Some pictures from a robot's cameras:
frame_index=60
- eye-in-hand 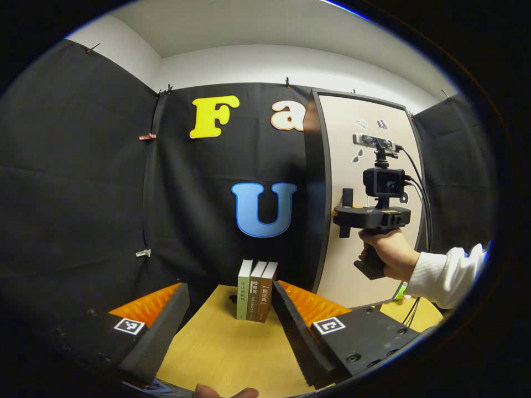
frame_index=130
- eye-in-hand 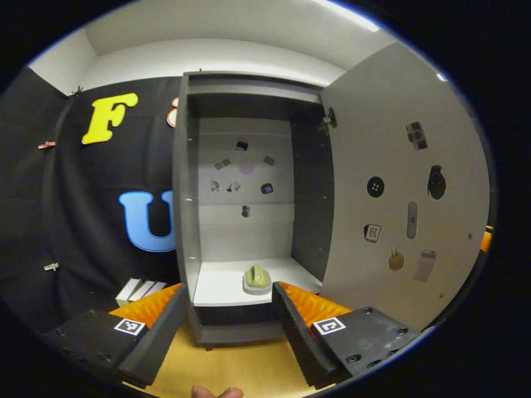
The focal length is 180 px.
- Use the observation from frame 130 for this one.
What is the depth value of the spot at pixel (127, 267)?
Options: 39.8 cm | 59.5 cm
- 59.5 cm
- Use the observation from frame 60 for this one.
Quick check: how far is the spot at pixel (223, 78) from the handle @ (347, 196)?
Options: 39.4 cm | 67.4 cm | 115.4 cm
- 115.4 cm
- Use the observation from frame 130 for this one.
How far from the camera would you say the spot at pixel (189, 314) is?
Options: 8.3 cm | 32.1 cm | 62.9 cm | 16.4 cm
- 32.1 cm
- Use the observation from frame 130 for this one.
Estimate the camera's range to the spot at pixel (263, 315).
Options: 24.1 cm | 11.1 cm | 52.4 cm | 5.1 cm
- 52.4 cm
